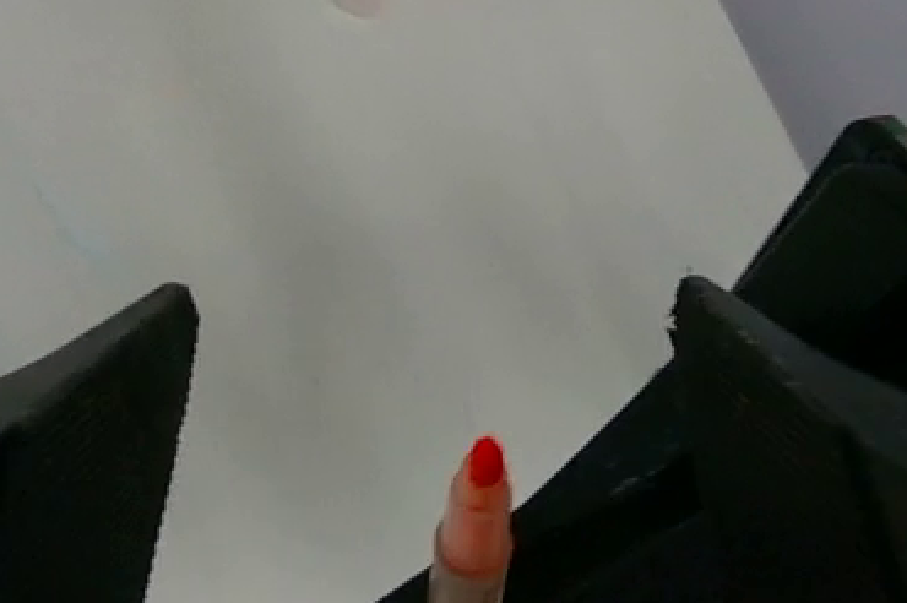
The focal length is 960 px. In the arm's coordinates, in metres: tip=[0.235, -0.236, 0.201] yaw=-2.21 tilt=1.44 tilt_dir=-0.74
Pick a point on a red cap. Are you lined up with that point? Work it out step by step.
Red cap: at (486, 459)
Going straight down, the gripper lands at: (9, 501)
Gap right in the picture ≈ -0.001 m
Gap up in the picture ≈ -0.028 m, ignoring height (the point only appears above the landing spot because of the viewpoint)
Picture right, in the arm's axes = (cos(yaw), sin(yaw)) = (cos(-2.21), sin(-2.21)) = (-0.597, -0.803)
Picture up, in the arm's axes = (-sin(yaw), cos(yaw)) = (0.803, -0.597)
Move = gap right × picture right + gap up × picture up = -0.001 × (-0.597, -0.803) + (-0.028) × (0.803, -0.597) = (-0.022, 0.018) m
New position = tip + move = (0.235, -0.236) + (-0.022, 0.018) = (0.213, -0.218) m
Length of the move = √((-0.022)² + 0.018²) = 0.028 m
Lined up (within 0.02 m)? 0.028 ≥ 0.02, so no
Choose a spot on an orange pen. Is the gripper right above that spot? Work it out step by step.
Orange pen: at (469, 567)
Going straight down, the gripper lands at: (9, 501)
Gap right in the picture ≈ 0.010 m
Gap up in the picture ≈ -0.039 m
Picture right, in the arm's axes = (cos(yaw), sin(yaw)) = (cos(-2.21), sin(-2.21)) = (-0.597, -0.803)
Picture up, in the arm's axes = (-sin(yaw), cos(yaw)) = (0.803, -0.597)
Move = gap right × picture right + gap up × picture up = 0.010 × (-0.597, -0.803) + (-0.039) × (0.803, -0.597) = (-0.037, 0.015) m
New position = tip + move = (0.235, -0.236) + (-0.037, 0.015) = (0.198, -0.221) m
Length of the move = √((-0.037)² + 0.015²) = 0.040 m
Lined up (within 0.02 m)? 0.040 ≥ 0.02, so no
